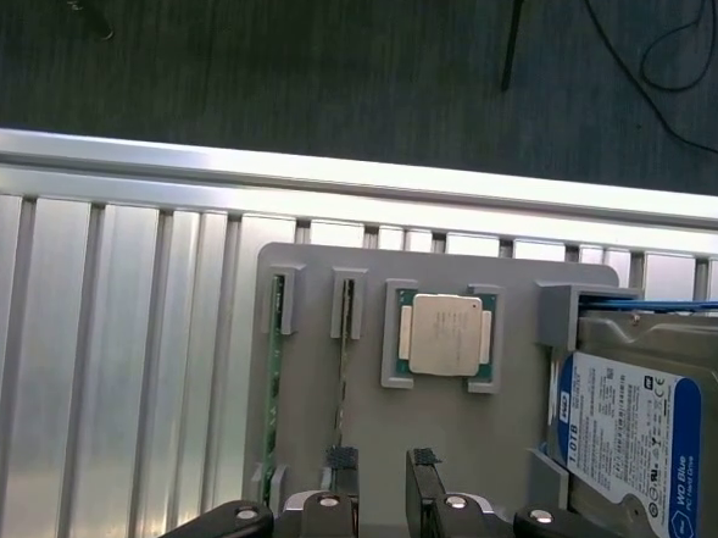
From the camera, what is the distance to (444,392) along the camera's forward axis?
26.8 cm

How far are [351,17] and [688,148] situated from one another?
88.7 cm

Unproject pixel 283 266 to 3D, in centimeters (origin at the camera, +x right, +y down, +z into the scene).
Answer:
(-4.3, -0.1, 27.2)

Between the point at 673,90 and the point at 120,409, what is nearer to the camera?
the point at 120,409

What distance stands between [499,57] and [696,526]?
3.960 ft

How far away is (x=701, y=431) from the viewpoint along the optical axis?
153 millimetres

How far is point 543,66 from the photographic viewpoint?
118.1 cm

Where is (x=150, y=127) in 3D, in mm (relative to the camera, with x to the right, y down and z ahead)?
(-484, -328, 1118)

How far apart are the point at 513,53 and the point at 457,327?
105.2cm

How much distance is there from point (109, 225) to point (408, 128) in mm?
957

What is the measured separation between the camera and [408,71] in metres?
1.158

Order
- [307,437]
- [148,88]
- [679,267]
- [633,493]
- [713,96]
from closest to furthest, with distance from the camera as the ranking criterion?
[633,493] < [307,437] < [679,267] < [148,88] < [713,96]

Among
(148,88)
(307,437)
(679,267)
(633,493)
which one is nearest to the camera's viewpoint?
(633,493)

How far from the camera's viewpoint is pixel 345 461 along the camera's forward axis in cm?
13.5

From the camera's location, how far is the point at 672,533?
16.2 centimetres

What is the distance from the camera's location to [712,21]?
4.000 ft

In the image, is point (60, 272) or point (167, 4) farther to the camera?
point (167, 4)

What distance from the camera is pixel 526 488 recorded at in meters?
0.267

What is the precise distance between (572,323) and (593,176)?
41.98 inches

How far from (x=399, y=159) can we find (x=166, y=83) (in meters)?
0.573

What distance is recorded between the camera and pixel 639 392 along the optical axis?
186mm

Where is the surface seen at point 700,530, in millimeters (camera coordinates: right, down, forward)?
(110, 84, 150)

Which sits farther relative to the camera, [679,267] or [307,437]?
[679,267]
